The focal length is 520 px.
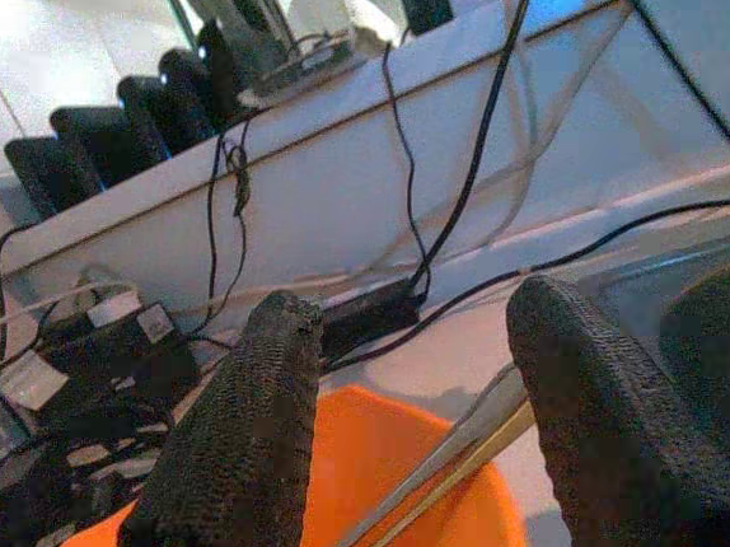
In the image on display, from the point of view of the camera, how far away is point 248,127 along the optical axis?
487 mm

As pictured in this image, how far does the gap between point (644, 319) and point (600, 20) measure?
22.8 centimetres

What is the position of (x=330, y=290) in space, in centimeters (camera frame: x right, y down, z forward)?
(-3.5, 1.8, 53.0)

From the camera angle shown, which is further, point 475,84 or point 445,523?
point 475,84

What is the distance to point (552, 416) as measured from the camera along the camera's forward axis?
0.08 meters

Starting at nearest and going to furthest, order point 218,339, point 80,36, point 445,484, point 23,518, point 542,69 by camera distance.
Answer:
point 445,484
point 23,518
point 542,69
point 218,339
point 80,36

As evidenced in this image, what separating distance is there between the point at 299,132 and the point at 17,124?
0.49 m

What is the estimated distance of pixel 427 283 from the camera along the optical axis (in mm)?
492

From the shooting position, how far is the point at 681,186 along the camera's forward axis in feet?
1.40

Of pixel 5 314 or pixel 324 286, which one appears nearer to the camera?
pixel 324 286

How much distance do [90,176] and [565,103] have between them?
1.698 feet

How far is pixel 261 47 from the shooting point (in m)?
0.59

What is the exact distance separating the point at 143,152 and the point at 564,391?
62.0cm

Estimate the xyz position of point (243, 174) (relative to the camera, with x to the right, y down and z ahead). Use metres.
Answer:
(-0.107, -0.087, 0.457)

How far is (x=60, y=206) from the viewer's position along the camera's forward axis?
643mm

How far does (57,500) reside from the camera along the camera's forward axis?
0.35 m

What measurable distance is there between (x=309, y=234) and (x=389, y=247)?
0.272 feet

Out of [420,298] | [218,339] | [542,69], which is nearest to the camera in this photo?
[542,69]

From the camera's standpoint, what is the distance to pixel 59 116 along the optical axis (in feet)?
1.93

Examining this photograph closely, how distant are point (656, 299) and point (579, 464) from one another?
0.33 metres

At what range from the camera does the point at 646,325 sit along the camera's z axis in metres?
0.33

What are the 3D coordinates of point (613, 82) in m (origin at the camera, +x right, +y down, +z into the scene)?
(0.198, -0.152, 0.398)
